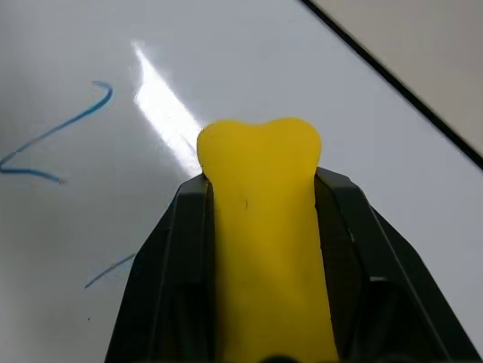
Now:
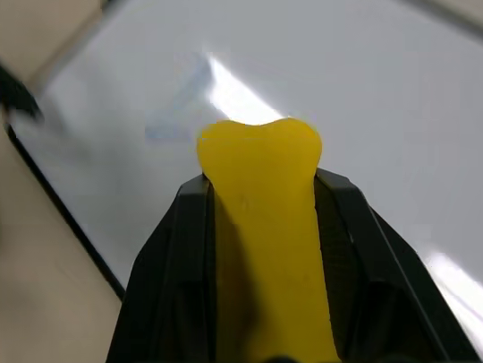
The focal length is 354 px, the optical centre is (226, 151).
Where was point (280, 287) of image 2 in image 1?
moved
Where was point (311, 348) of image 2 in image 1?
moved
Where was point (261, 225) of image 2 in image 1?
moved
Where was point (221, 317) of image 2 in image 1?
on the gripper
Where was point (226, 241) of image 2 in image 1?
moved
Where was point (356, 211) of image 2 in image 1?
on the gripper
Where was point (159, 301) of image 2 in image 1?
on the gripper
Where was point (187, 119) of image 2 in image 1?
[65, 152]
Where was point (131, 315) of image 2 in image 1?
on the gripper
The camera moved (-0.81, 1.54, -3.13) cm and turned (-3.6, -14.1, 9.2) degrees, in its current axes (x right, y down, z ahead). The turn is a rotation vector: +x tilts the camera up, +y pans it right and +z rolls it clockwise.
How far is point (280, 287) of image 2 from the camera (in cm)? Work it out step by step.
Match in image 1: it moved, so can't triangulate
Depth ≈ 8.2 cm
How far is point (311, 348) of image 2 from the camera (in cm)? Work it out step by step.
Match in image 1: it moved, so can't triangulate
Depth ≈ 8.0 cm
